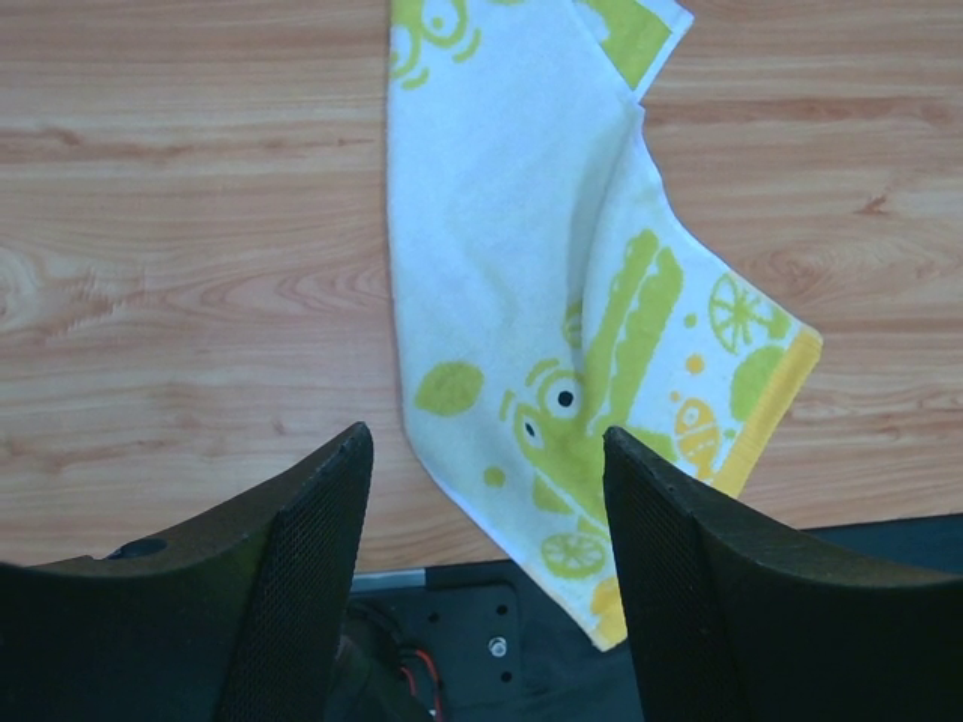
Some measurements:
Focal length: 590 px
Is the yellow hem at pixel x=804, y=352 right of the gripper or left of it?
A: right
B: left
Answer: A
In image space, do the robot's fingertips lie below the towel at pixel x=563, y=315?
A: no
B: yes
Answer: B
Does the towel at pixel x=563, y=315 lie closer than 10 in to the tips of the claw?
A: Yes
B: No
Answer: A
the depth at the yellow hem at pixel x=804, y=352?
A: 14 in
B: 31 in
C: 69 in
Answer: A
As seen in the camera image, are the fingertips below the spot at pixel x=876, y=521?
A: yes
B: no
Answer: B
